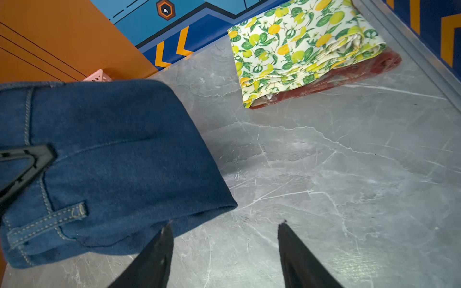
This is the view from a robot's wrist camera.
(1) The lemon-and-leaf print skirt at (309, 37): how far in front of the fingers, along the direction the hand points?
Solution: about 256 mm
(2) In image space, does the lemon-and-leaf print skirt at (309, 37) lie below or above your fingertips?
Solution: above
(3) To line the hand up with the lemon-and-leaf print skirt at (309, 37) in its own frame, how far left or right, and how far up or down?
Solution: right 149 mm; up 109 mm
